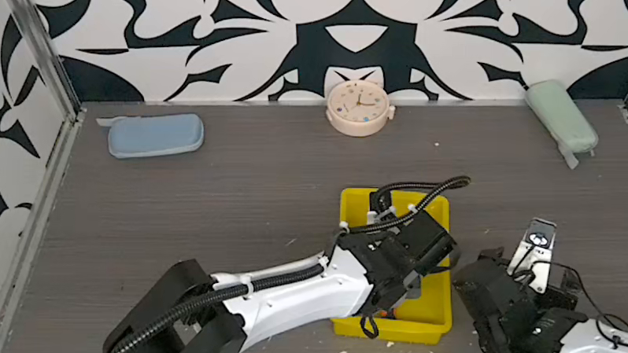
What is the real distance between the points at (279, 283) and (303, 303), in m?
0.033
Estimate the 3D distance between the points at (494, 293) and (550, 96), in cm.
66.5
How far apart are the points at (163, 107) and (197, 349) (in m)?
0.874
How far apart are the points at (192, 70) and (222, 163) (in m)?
0.214
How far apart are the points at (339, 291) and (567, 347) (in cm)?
24.1
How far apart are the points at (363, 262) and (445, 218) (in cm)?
37.4
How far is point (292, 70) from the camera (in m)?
1.221
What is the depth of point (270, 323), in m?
0.545
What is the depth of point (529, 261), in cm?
74.9
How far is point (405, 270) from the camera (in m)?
0.691
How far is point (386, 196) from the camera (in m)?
0.807
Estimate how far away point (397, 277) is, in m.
0.649
